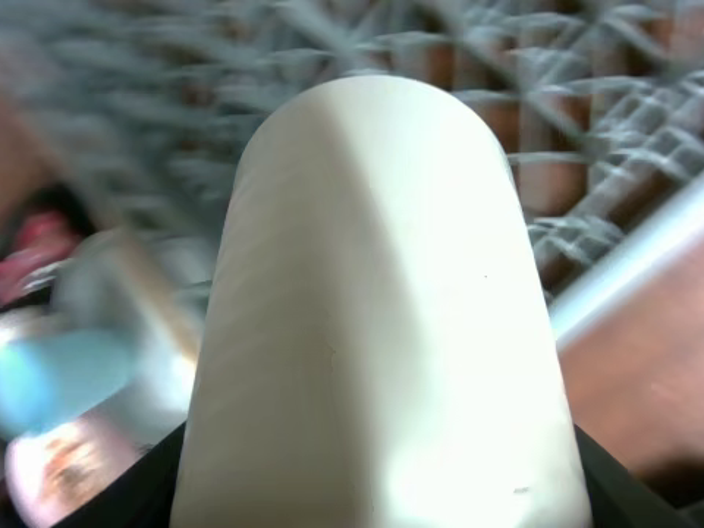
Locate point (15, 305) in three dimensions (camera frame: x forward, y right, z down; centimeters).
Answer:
(45.3, -31.6, 3.9)

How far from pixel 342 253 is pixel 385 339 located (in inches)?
0.57

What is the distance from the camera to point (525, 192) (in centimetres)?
28.1

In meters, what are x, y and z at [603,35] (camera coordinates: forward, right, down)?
(0.248, 0.134, -0.122)

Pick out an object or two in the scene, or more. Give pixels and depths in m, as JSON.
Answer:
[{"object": "white cup", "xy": [385, 294], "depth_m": 0.067}]

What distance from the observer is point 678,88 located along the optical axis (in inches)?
9.44

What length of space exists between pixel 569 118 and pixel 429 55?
93 millimetres

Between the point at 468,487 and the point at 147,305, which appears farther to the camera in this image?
the point at 147,305

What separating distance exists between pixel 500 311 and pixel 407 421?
0.024m

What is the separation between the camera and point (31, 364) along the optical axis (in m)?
0.351

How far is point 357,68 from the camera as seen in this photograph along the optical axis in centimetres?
30.8

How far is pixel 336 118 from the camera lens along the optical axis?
0.085 m

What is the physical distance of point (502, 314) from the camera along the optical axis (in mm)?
71

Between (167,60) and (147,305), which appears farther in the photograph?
(147,305)

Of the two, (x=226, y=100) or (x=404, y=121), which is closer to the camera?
(x=404, y=121)

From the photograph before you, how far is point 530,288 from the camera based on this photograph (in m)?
0.080

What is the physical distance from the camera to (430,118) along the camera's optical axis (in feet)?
0.284
